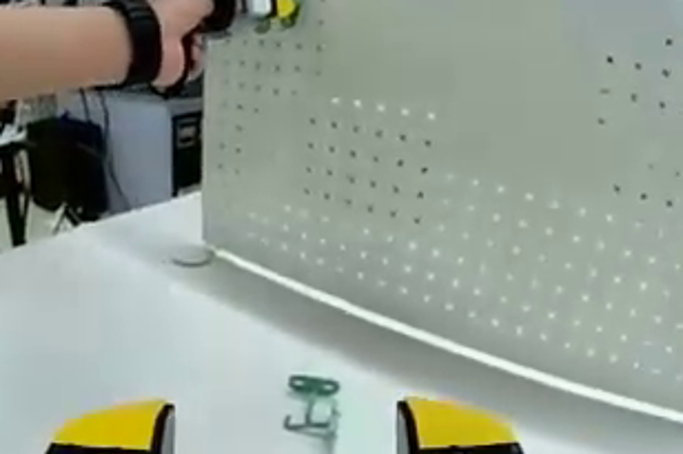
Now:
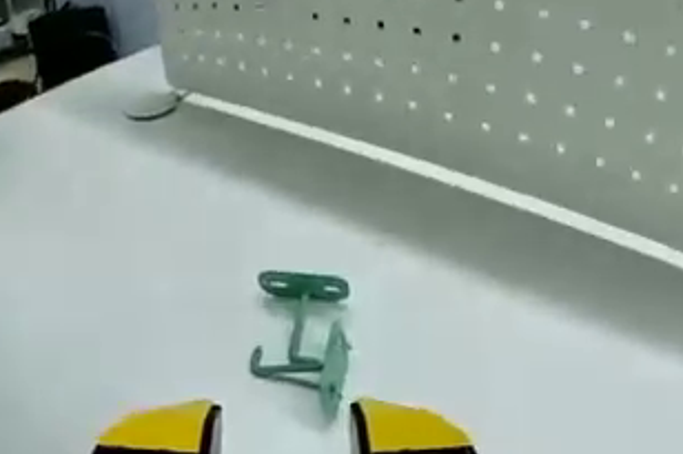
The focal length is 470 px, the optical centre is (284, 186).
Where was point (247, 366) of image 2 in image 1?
[282, 425]
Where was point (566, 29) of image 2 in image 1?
[480, 245]
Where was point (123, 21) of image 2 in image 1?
[115, 142]
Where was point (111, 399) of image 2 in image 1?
[202, 442]
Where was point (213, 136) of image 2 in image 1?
[241, 286]
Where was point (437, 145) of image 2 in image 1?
[395, 308]
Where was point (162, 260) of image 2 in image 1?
[221, 366]
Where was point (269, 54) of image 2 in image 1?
[288, 236]
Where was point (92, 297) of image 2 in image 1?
[176, 385]
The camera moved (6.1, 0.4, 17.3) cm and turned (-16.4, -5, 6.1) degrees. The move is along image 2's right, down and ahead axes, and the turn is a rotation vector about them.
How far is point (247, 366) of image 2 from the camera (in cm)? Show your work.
In image 1: (282, 425)
Lens distortion: too large to triangulate
Depth ≈ 20.0 cm
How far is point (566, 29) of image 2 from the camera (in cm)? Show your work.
In image 1: (480, 245)
Lens distortion: too large to triangulate
Depth ≈ 21.0 cm
